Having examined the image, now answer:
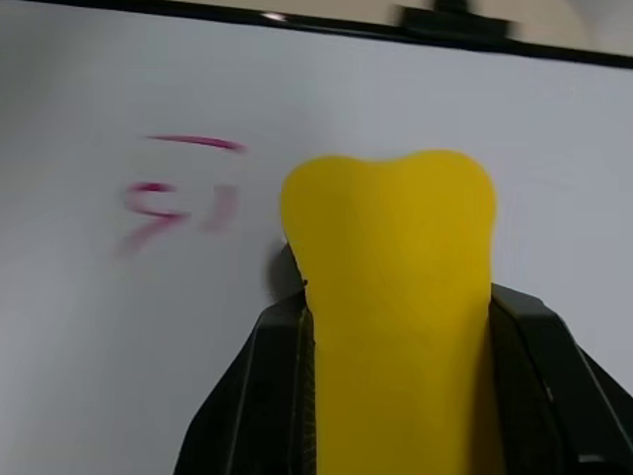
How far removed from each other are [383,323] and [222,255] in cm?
3.6

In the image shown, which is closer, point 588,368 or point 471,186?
point 588,368

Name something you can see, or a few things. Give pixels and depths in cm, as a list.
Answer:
- eraser [393,345]: 8.8 cm
- pink drawings [179,198]: 11.1 cm

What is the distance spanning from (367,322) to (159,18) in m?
0.085

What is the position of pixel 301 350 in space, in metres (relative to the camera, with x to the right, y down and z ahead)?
(-0.002, 0.016, 0.078)

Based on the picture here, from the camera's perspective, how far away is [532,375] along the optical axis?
0.228ft

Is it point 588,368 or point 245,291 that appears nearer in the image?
point 588,368

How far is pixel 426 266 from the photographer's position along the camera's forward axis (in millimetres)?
93

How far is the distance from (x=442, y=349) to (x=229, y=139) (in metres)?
0.062

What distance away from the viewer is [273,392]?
0.224ft

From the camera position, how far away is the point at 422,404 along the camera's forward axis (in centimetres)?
8.4

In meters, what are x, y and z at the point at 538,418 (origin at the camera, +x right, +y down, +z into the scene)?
(0.028, 0.022, 0.067)

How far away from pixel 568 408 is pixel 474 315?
0.093 feet

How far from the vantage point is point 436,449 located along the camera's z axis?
8.2 cm

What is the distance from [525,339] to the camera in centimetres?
7.5

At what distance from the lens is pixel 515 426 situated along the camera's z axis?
76mm

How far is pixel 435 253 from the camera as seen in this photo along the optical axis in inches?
3.69
